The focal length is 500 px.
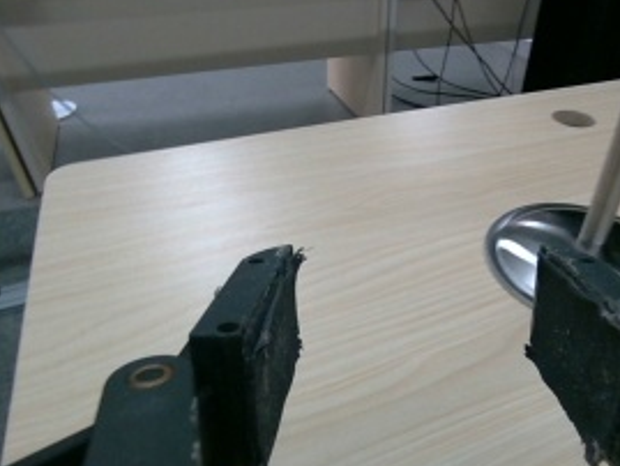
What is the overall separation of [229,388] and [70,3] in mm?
1655

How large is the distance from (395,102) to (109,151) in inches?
44.70

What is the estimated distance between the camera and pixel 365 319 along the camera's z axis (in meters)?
0.328

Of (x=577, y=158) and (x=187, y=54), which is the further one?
(x=187, y=54)

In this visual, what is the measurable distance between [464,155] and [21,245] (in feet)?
4.564

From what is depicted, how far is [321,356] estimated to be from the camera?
306 mm

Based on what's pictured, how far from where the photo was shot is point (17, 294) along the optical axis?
134.1cm

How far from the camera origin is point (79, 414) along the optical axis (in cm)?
28.3

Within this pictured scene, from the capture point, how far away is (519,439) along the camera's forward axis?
0.256 metres

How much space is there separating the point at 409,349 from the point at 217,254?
161mm

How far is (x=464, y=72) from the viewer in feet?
7.315

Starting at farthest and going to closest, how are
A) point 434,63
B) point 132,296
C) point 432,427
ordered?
point 434,63 > point 132,296 > point 432,427

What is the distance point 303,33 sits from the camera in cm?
165.0

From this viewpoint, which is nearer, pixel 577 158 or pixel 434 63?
pixel 577 158

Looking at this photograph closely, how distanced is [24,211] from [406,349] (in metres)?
1.619

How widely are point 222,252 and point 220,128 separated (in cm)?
175.1

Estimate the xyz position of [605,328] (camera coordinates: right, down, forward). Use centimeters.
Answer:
(4.6, 1.5, 7.2)

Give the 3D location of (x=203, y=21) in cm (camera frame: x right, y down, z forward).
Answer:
(-31.0, -63.0, 156.4)

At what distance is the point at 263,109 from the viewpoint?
2.187m

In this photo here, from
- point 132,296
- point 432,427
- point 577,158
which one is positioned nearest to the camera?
point 432,427

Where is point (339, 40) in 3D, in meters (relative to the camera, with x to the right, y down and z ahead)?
(0.105, -0.643, 1.692)

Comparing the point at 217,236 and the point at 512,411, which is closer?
the point at 512,411

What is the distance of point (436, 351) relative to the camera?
305 mm
